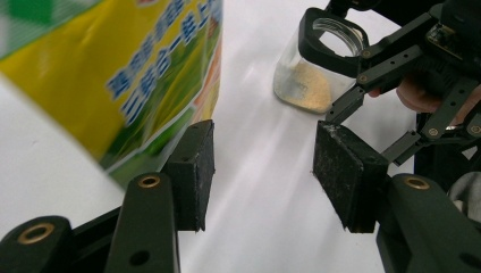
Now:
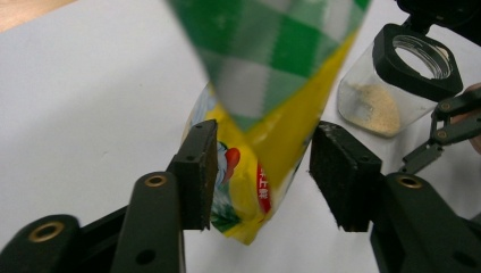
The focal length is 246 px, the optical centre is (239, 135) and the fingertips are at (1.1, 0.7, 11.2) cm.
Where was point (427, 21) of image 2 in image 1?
[344, 5]
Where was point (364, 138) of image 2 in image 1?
[299, 115]
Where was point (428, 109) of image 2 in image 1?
[348, 85]
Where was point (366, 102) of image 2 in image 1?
[301, 83]
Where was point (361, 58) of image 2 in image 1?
[290, 42]
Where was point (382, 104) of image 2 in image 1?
[316, 84]
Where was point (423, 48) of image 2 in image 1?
[343, 30]
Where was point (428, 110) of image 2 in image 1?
[348, 86]
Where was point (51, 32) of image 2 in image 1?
out of view
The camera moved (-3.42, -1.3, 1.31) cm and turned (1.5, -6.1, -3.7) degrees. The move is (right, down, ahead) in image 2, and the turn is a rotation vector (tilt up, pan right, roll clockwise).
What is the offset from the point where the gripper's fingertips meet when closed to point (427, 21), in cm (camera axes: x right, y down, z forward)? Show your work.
In image 1: (344, 5)
Lens distortion: small
With the camera's turn undone = (344, 5) rotated by (-1.5, 6.1, 3.7) degrees = (383, 14)
Disparity in x = 383 - 427 = -44 px
Pixels from centre = 383 - 239 = 144 px
Depth = (focal length * move right - pixels from centre * move ahead) / disparity = (246 * (-3.42) - 144 * 1.31) / (-44) = (-841.32 - 188.64) / (-44) = -1029.96 / (-44) = 23.4 cm
Right of the camera ≈ 18.1 cm
Down from the camera ≈ -11.0 cm
From the fingertips = (right, down, depth) - fingertips = (18.1, -11.0, 23.4) - (1.1, 0.7, 11.2) = (17.0, -11.7, 12.2) cm
Between the fingers? no
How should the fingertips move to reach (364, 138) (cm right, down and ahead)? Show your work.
In image 1: (299, 115)
Lens distortion: small
With the camera's turn undone = (299, 115) rotated by (-1.5, 6.1, 3.7) degrees = (328, 126)
Disparity in x = 328 - 364 = -36 px
Pixels from centre = 328 - 239 = 89 px
Depth = (focal length * move right - pixels from centre * move ahead) / disparity = (246 * (-3.42) - 89 * 1.31) / (-36) = (-841.32 - 116.59) / (-36) = -957.91 / (-36) = 26.6 cm
Right of the camera = (x - centre x) * depth / focal length = (364 - 239) * 26.6 / 246 = 13.5 cm
Down from the camera = (y - centre y) * depth / focal length = (138 - 135) * 26.6 / 246 = 0.3 cm
From the fingertips = (right, down, depth) - fingertips = (13.5, 0.3, 26.6) - (1.1, 0.7, 11.2) = (12.4, -0.4, 15.4) cm
Between the fingers? no
